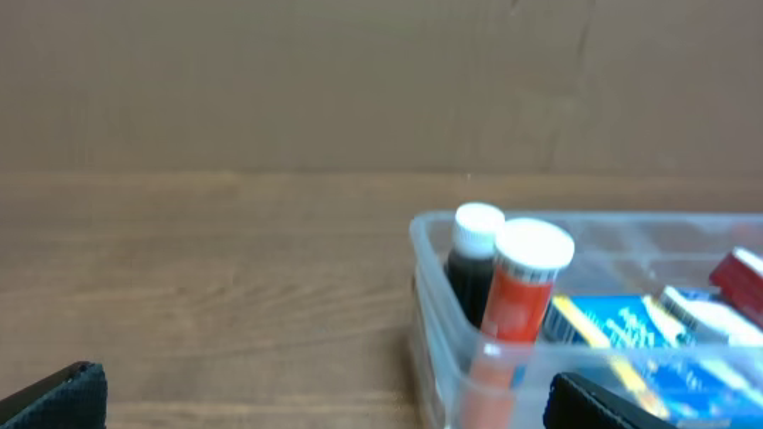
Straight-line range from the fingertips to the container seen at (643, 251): 34 centimetres.
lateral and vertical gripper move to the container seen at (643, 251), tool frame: 24 centimetres right / 9 centimetres down.
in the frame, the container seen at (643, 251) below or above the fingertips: Above.
